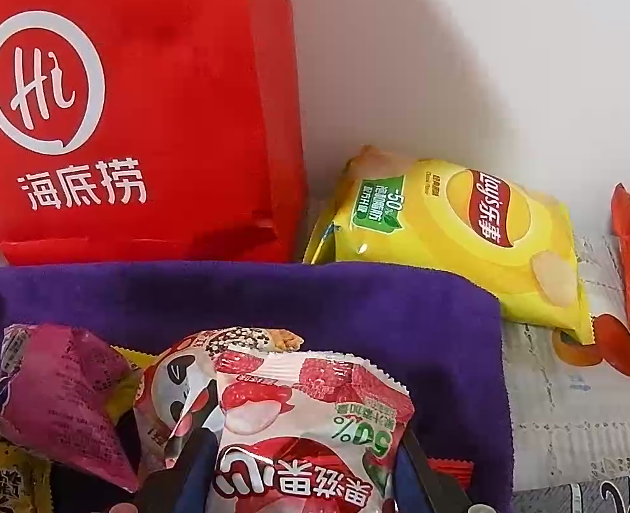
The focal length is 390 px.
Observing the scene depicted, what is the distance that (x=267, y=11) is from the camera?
0.500 ft

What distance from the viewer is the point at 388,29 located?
232 millimetres

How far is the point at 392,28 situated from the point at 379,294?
180 mm

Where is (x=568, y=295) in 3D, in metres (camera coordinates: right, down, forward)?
(0.158, 0.016, 0.208)

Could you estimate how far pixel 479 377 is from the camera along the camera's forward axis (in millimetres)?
160

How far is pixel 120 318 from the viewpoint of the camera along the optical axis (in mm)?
218

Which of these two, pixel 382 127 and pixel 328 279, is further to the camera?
pixel 382 127

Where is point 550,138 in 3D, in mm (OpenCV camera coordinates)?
(186, -104, 267)

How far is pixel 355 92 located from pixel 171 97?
0.150 meters

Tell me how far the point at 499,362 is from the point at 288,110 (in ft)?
0.576

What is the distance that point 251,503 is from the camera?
8.6 centimetres

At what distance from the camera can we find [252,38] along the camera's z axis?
0.133 m

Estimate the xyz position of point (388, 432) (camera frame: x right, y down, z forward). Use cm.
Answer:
(2.1, 4.8, 10.0)

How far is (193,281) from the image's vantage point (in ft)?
0.696

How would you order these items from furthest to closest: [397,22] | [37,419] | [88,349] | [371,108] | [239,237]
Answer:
[371,108], [397,22], [239,237], [88,349], [37,419]

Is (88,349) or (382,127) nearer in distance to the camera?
(88,349)

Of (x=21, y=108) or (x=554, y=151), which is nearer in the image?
(x=21, y=108)

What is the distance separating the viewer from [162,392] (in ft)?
0.445

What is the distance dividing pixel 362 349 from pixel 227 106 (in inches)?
5.36

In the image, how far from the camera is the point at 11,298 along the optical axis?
21.8cm

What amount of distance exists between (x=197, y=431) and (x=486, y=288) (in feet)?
0.575

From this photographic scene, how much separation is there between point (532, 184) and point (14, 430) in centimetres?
37.9

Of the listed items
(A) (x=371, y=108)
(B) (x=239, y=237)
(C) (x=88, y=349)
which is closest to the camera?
(C) (x=88, y=349)
